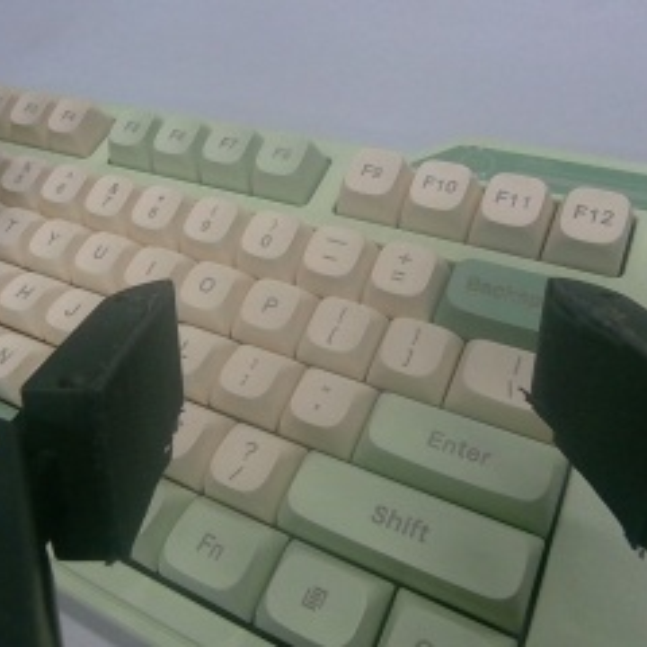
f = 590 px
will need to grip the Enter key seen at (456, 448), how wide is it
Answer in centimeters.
1.6 cm.
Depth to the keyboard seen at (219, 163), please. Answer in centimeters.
17.3 cm.
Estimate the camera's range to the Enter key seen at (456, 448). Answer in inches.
4.7 in.
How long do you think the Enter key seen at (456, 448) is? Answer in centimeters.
3.9 cm.
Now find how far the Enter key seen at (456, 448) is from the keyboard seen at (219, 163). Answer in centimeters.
10.7 cm.
